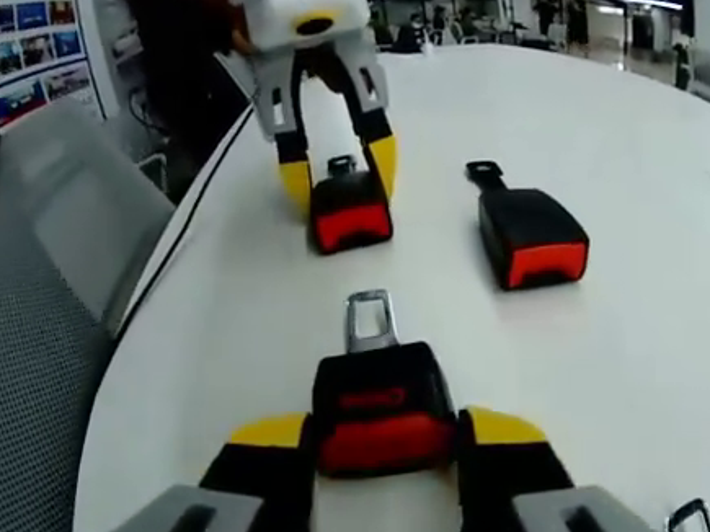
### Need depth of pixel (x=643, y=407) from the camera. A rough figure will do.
The estimated depth of pixel (x=643, y=407) from the camera is 10 cm.

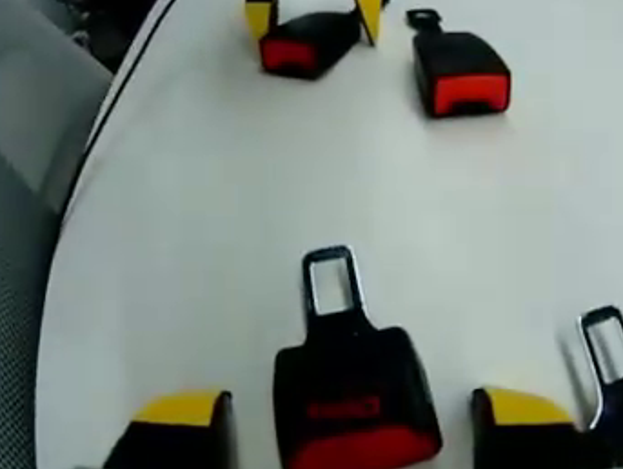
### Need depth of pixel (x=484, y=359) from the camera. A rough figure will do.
The estimated depth of pixel (x=484, y=359) from the camera is 13 cm.

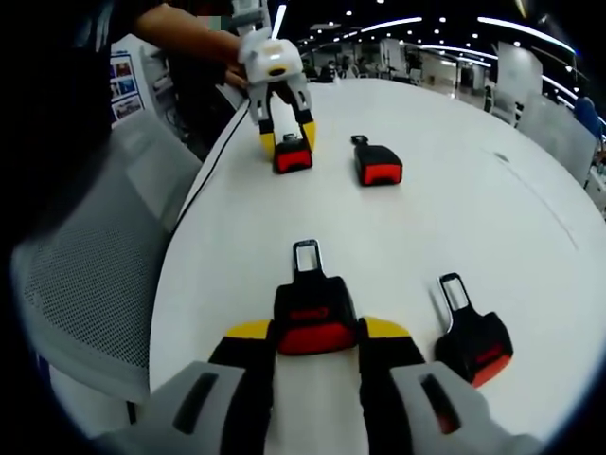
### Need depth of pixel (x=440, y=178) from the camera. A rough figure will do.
The estimated depth of pixel (x=440, y=178) from the camera is 22 cm.

